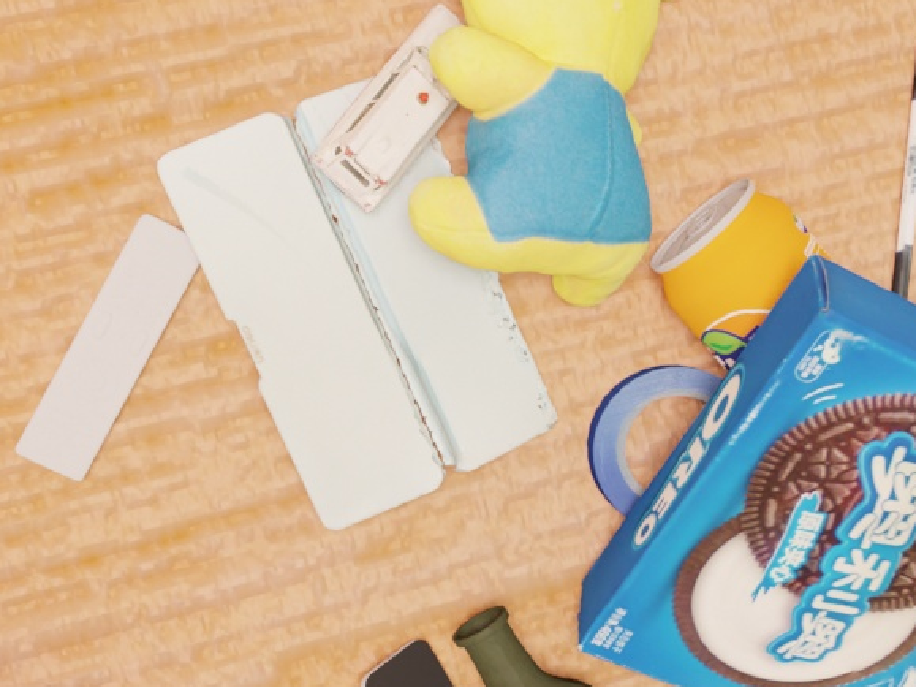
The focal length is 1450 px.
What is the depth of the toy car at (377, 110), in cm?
69.1
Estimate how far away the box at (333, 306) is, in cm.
71.0
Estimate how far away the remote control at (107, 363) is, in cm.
69.8
